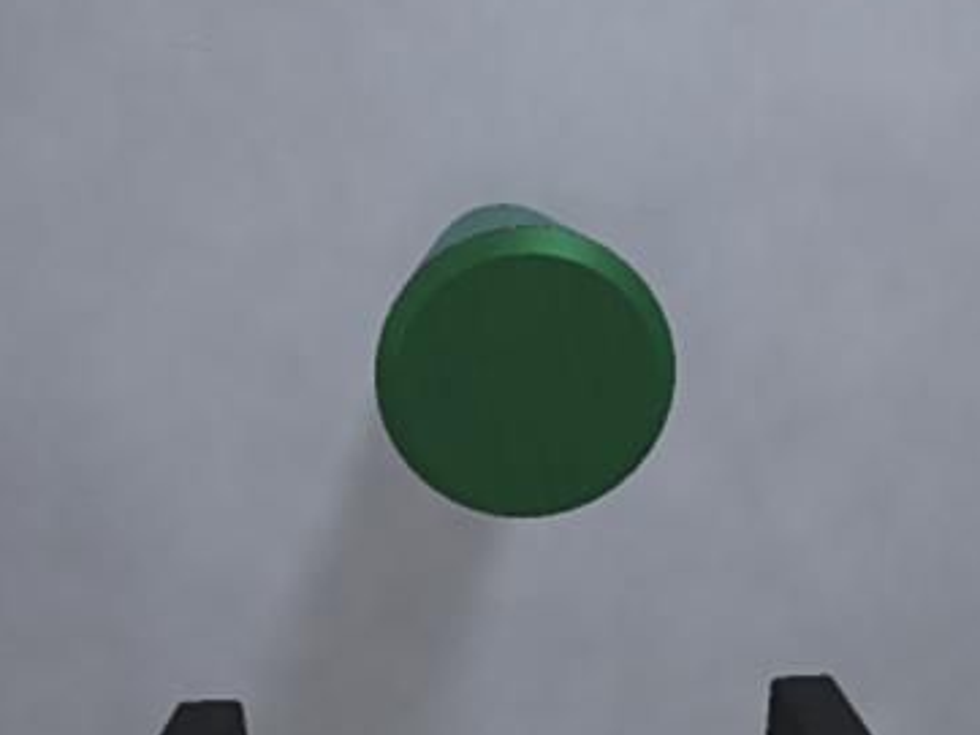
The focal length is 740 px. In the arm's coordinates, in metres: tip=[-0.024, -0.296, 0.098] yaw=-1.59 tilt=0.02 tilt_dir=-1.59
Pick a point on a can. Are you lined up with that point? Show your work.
Can: pixel (522, 367)
Going straight down, the gripper lands at: (488, 361)
Gap right in the image ≈ 0.005 m
Gap up in the image ≈ 0.031 m
Image right, in the arm's axes = (cos(yaw), sin(yaw)) = (cos(-1.59), sin(-1.59)) = (-0.019, -1.000)
Image up, in the arm's axes = (-sin(yaw), cos(yaw)) = (1.000, -0.019)
Move = gap right * image right + gap up * image up = 0.005 * (-0.019, -1.000) + 0.031 * (1.000, -0.019) = (0.031, -0.006) m
Target = tip + move = (-0.024, -0.296) + (0.031, -0.006) = (0.007, -0.302) m
Length of the move = sqrt(0.031^2 + (-0.006)^2) = 0.032 m
Lined up (within 0.02 m)? 0.032 >= 0.02, so no
